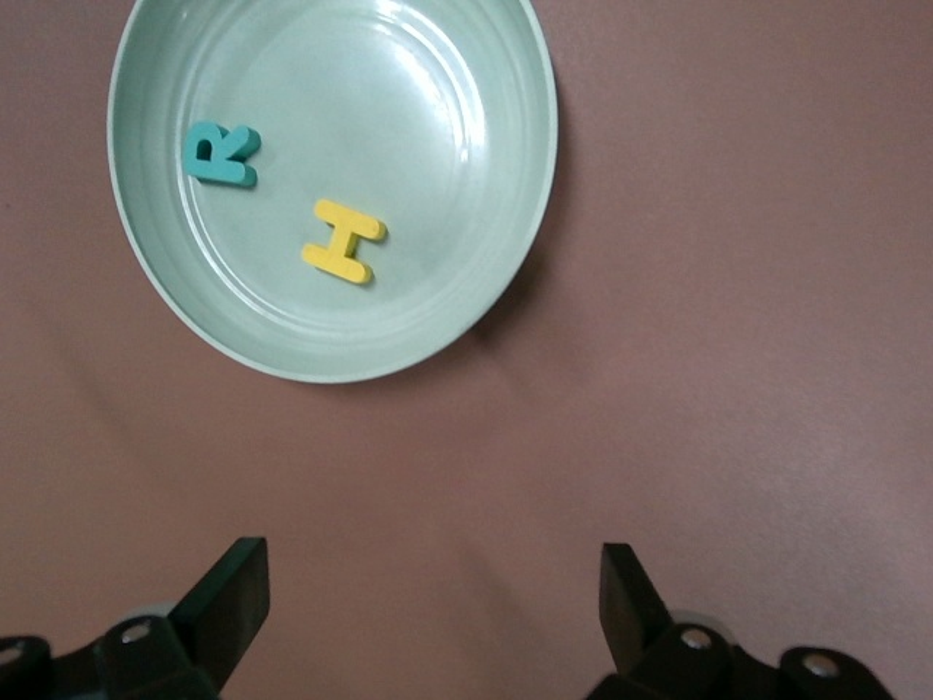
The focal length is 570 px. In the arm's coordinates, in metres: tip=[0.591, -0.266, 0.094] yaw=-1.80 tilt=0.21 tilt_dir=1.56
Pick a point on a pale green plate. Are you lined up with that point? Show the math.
Pale green plate: pixel (410, 113)
Going straight down, the gripper lands at: (492, 461)
Error right in the image ≈ -0.032 m
Error up in the image ≈ 0.156 m
Image right, in the arm's axes = (cos(yaw), sin(yaw)) = (cos(-1.80), sin(-1.80)) = (-0.227, -0.974)
Image up, in the arm's axes = (-sin(yaw), cos(yaw)) = (0.974, -0.227)
Move = error right × image right + error up × image up = -0.032 × (-0.227, -0.974) + 0.156 × (0.974, -0.227) = (0.159, -0.004) m
Goal = tip + move = (0.591, -0.266) + (0.159, -0.004) = (0.750, -0.270) m
Distance to move = √(0.159² + (-0.004)²) = 0.159 m
Lined up (within 0.02 m)? 0.159 ≥ 0.02, so no
